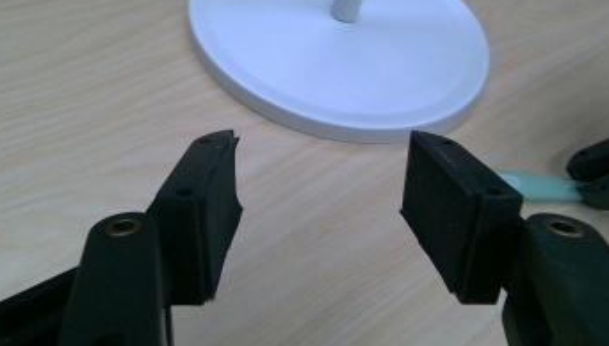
Q1. Is the separation between the spot at pixel (8, 66) and the camera under 10 cm? True or false?
A1. false

Q2. If you measured from the camera, would the spot at pixel (533, 309) or the spot at pixel (221, 86) be closer?
A2. spot at pixel (533, 309)

Q3. Which is nearer to the camera, would you say: the spot at pixel (221, 248) or the spot at pixel (595, 20)?
A3. spot at pixel (221, 248)

Q4. Estimate the true distance between the spot at pixel (244, 247) and the spot at pixel (282, 115). Report lengths in centimeters.
A4. 7.6

Q5. How far does the camera sit from the spot at pixel (282, 115) in centimeters?
A5. 21.2

Q6. Can you estimate how far the spot at pixel (533, 309) is from the spot at pixel (221, 248) in centimeters?
A6. 6.4

Q7. Can you tell how far the spot at pixel (244, 247) is from the camera in centimeters?
A7. 17.4

Q8. Between the spot at pixel (221, 86) and the spot at pixel (8, 66), how far is it in centimeters?
A8. 11.7

